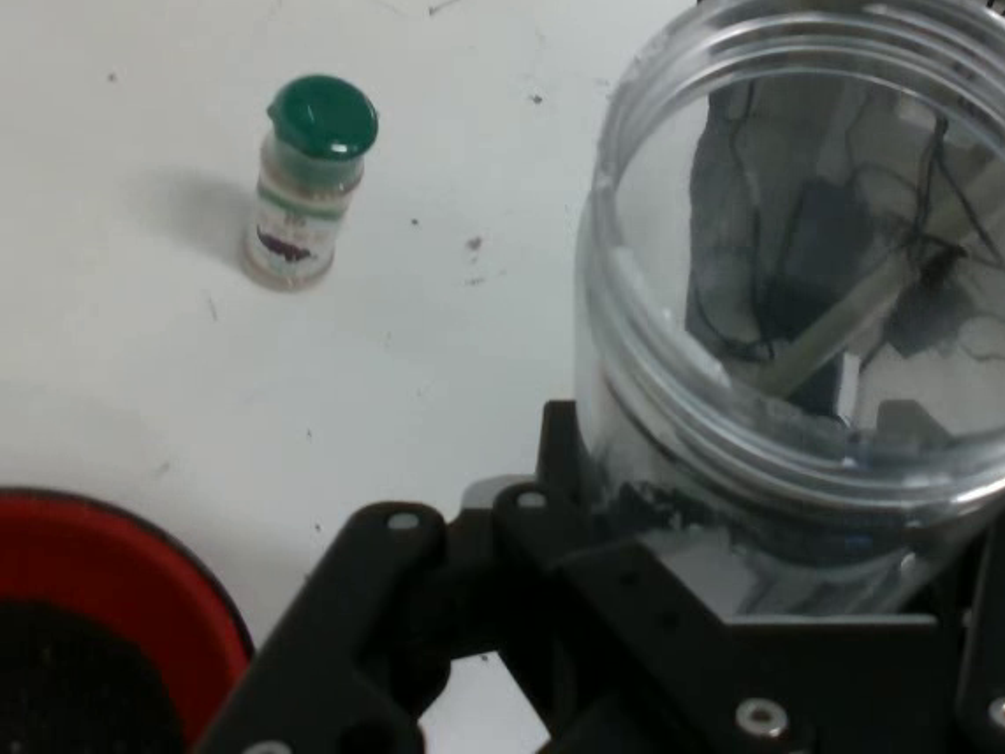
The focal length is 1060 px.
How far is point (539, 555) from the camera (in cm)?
12.9
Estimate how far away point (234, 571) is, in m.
0.400
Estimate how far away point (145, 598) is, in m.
0.348
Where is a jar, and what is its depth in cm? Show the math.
Pixel: (326, 124)
Edges: (260, 167), (350, 197)
Size in pixels = √((350 - 260)² + (197 - 167)²) = 95 px
Physical size ≈ 3.4 cm
Distance from the camera = focal length × physical size / size in pixels = 1060 × 3.4 / 95 = 37.9 cm
